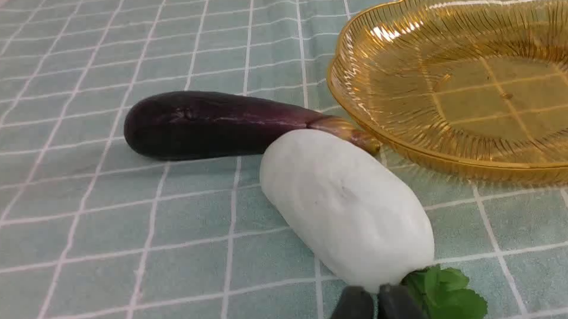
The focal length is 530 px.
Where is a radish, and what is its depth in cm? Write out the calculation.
Pixel: (351, 209)
Edge pixels: (307, 244), (388, 170)
Size in the image = √((388 − 307)² + (244 − 170)²) = 110 px
True size ≈ 5.4 cm
Distance from the camera = focal length × true size / size in the image = 530 × 5.4 / 110 = 26.0 cm
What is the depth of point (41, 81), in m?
0.462
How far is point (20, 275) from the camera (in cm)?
29.8
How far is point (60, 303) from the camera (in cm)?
28.1
